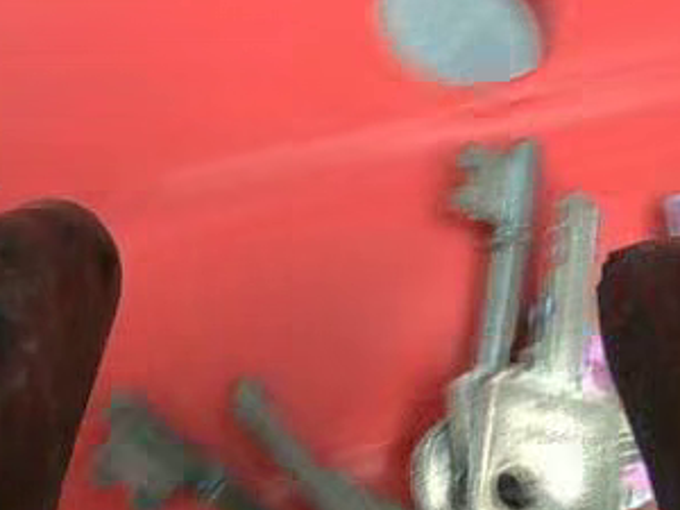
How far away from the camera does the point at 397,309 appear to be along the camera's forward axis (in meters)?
0.143

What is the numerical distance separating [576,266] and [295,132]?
1.95 inches

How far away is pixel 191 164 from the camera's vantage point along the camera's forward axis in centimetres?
14.4

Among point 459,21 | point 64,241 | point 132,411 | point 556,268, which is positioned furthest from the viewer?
point 459,21

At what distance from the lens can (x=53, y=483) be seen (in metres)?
0.080

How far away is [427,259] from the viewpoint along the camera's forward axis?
5.82 inches

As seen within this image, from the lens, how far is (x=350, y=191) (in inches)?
5.85

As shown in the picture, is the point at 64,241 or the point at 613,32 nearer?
the point at 64,241

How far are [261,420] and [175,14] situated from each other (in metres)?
0.072

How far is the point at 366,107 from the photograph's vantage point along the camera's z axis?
15.5 centimetres

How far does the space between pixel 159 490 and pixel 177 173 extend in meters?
0.050

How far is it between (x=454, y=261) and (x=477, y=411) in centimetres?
3.0

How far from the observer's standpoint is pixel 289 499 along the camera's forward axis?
0.128 metres

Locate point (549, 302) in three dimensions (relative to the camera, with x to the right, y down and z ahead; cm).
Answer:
(3.1, 0.7, 13.8)

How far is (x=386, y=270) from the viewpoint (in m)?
0.145

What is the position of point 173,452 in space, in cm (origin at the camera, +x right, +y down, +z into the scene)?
(-2.2, 2.6, 12.1)

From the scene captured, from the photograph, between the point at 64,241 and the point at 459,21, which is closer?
the point at 64,241
